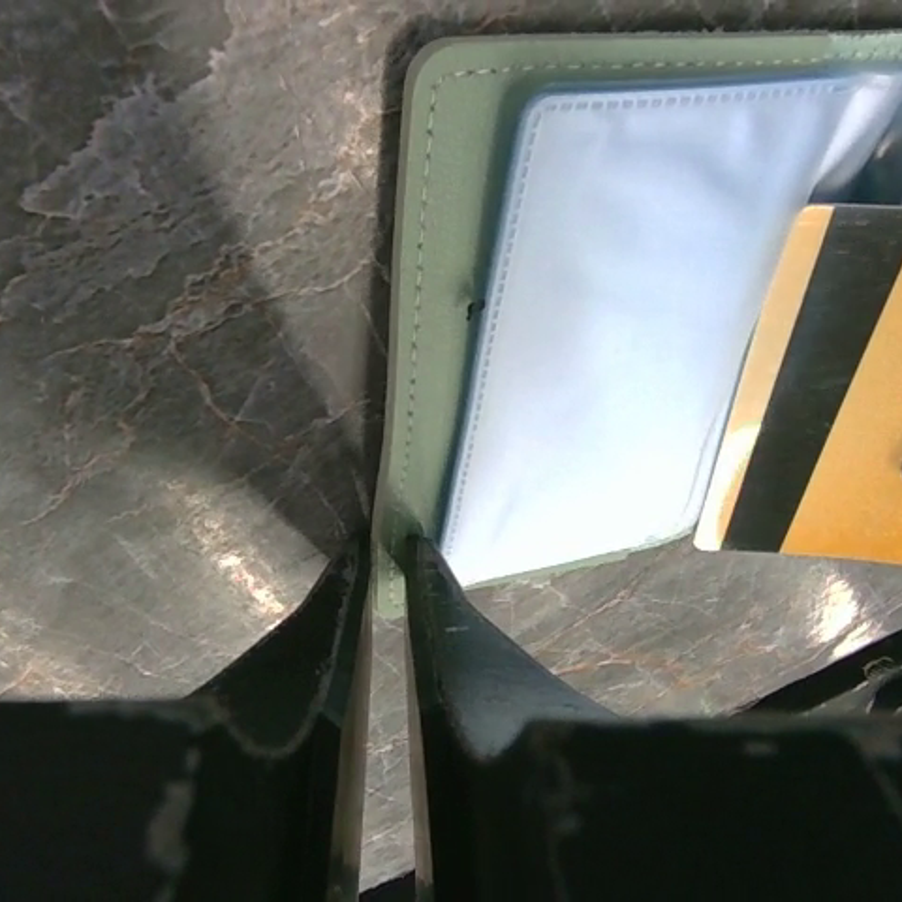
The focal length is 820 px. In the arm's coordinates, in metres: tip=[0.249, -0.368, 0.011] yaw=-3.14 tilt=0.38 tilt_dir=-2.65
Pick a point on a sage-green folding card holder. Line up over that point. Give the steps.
Sage-green folding card holder: at (476, 76)
Going straight down, the gripper lands at: (383, 545)
Offset right in the image ≈ 0.011 m
Offset up in the image ≈ 0.082 m
Image right, in the arm's axes = (cos(yaw), sin(yaw)) = (cos(-3.14), sin(-3.14)) = (-1.000, -0.002)
Image up, in the arm's axes = (-sin(yaw), cos(yaw)) = (0.002, -1.000)
Move = offset right * image right + offset up * image up = 0.011 * (-1.000, -0.002) + 0.082 * (0.002, -1.000) = (-0.011, -0.082) m
New position = tip + move = (0.249, -0.368) + (-0.011, -0.082) = (0.238, -0.450) m
Distance to move = sqrt((-0.011)^2 + (-0.082)^2) = 0.083 m
Already lined up (within 0.02 m)? 0.083 >= 0.02, so no
